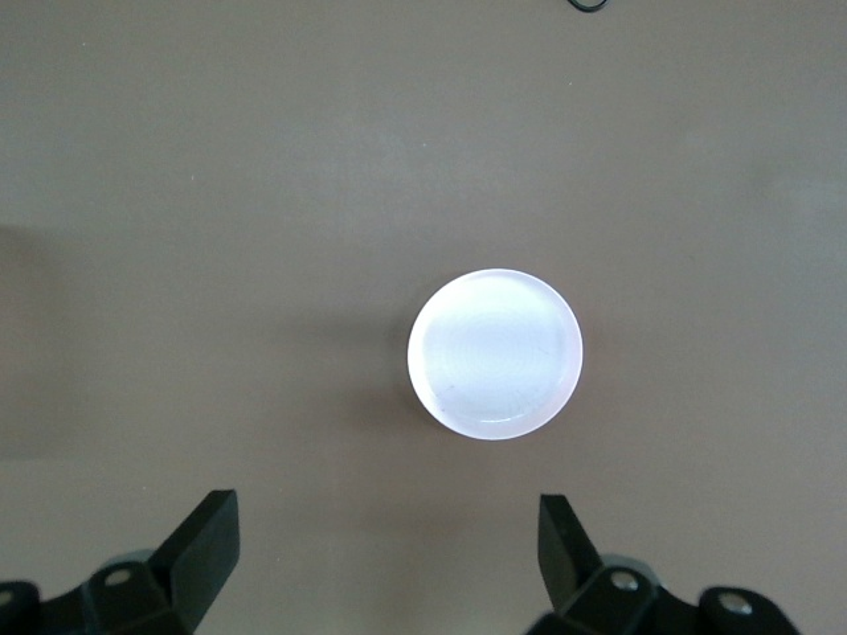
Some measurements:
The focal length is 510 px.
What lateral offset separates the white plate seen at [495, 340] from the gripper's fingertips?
Approximately 0.089 m right.
